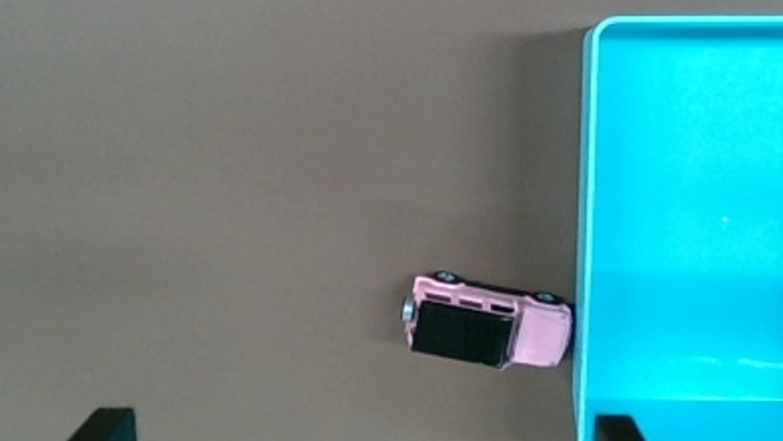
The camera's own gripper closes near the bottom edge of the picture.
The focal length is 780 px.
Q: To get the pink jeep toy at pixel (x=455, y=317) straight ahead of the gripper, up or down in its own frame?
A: Move down.
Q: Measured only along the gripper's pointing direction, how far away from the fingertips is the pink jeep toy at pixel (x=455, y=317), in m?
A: 0.362m or so.
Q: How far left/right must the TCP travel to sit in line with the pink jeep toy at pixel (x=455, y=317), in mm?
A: 36mm right or so.
